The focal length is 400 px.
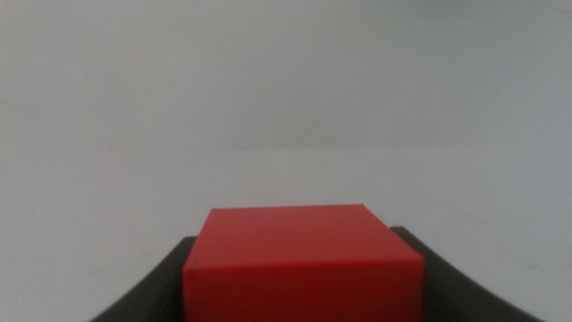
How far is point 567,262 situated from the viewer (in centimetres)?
22.9

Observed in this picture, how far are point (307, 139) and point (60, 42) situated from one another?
5.14 inches

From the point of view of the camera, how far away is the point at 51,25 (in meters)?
0.197

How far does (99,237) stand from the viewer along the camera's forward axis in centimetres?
20.3

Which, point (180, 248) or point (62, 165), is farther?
point (62, 165)

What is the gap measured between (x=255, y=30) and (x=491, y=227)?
0.167 m

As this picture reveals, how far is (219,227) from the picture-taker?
13.1 centimetres

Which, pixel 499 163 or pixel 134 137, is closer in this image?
pixel 134 137

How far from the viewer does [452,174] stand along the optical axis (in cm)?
22.4

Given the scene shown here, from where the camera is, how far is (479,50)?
0.227 meters

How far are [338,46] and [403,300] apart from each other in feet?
0.480

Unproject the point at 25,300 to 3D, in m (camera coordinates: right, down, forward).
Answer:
(-0.129, 0.069, 0.201)

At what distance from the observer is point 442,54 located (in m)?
0.222

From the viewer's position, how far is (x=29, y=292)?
201 millimetres

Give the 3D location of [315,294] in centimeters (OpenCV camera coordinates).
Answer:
(0.7, 3.1, 9.4)

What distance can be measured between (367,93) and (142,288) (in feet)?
0.521

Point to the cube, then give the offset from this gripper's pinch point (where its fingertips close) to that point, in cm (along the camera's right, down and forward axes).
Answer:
[302, 262], offset (0.0, -0.7, -2.5)

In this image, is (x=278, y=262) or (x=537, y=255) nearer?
(x=278, y=262)
